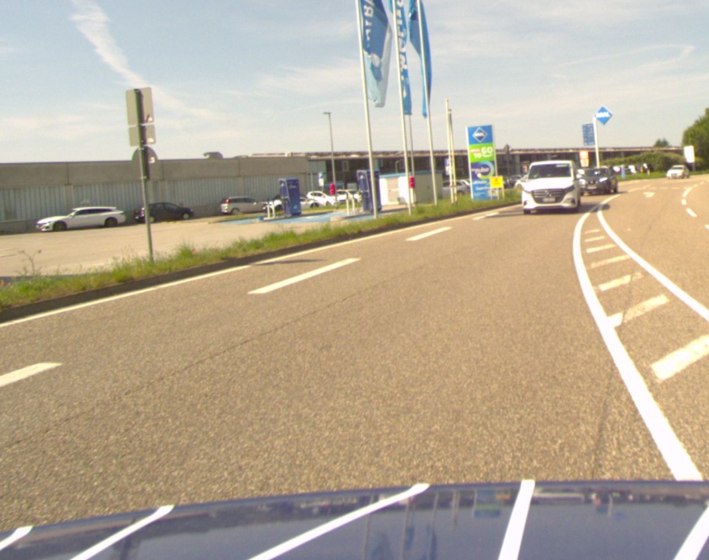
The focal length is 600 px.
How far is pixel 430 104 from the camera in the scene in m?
22.7

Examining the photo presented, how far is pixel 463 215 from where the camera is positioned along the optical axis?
71.1 feet

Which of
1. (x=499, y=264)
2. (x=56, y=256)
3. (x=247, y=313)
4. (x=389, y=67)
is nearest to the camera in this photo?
(x=247, y=313)

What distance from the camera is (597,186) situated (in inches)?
1209

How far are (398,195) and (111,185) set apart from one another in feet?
73.6

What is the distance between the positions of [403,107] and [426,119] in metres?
3.76

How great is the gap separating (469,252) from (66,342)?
7024 mm

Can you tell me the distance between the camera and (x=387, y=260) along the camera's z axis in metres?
12.1

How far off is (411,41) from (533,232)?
11996 millimetres

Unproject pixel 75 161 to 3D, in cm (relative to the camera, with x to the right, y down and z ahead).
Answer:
(-1796, -849, 4763)

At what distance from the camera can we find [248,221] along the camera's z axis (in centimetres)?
3842

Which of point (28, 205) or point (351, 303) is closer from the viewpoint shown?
point (351, 303)

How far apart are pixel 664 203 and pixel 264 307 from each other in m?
20.4

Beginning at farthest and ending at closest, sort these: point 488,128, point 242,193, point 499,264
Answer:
point 242,193 → point 488,128 → point 499,264

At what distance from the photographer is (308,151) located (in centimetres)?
5869

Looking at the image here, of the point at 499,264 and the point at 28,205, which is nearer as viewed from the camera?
the point at 499,264

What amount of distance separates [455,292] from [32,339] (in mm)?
4784

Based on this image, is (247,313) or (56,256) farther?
(56,256)

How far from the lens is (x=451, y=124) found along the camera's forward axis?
83.1 ft

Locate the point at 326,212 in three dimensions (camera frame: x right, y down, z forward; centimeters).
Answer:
(-128, -418, 3878)

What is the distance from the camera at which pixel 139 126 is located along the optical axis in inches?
440

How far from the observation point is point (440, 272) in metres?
10.2

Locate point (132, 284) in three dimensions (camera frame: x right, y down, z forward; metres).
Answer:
(-3.01, -0.02, 10.27)
